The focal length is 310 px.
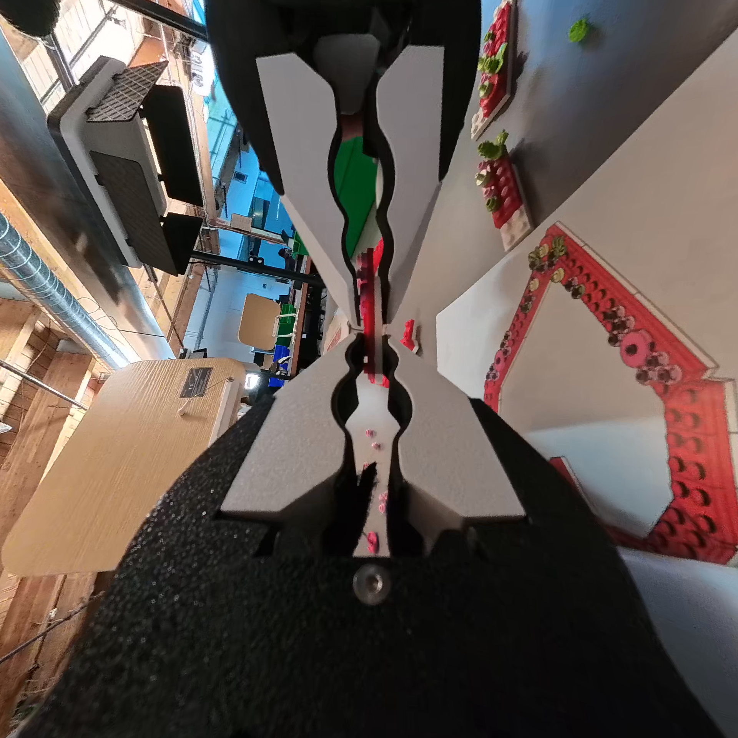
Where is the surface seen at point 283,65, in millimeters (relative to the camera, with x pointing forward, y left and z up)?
(105, 29, 102)

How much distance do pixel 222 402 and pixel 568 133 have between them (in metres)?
0.507

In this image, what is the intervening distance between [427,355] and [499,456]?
0.150 metres

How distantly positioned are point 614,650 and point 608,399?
0.237 feet

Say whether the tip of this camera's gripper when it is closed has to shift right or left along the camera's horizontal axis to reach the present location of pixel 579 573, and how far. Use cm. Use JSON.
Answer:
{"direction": "right", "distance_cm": 3.7}

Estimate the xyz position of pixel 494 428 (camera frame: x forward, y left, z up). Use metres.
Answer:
(0.084, -0.034, -0.016)

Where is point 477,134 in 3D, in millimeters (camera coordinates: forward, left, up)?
(201, -70, 152)

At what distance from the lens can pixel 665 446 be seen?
0.082 m

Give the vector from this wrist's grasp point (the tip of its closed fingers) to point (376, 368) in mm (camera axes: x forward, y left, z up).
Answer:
(-19, -3, -15)

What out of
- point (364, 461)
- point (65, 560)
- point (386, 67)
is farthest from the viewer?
point (65, 560)

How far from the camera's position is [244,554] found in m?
0.057

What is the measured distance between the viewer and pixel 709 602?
0.069 m

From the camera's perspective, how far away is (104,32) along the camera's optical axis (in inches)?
146.69

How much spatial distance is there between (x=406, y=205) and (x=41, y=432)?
5.111 meters

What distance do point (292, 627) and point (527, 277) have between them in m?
0.150

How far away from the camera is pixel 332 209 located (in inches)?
4.86

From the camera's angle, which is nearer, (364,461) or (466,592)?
(466,592)

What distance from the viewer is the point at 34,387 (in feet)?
11.724

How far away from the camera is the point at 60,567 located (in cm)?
35.8

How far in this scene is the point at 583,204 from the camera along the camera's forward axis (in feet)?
0.391

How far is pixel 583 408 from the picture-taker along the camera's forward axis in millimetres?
105

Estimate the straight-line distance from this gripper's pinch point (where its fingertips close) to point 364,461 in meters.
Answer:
0.195

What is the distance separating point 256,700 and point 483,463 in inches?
2.29

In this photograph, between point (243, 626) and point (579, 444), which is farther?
point (579, 444)

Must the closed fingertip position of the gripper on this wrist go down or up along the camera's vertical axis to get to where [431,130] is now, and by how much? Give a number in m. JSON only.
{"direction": "up", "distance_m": 0.075}

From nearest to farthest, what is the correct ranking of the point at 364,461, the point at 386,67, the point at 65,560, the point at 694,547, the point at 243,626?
the point at 243,626
the point at 694,547
the point at 386,67
the point at 364,461
the point at 65,560

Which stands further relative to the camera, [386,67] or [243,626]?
[386,67]
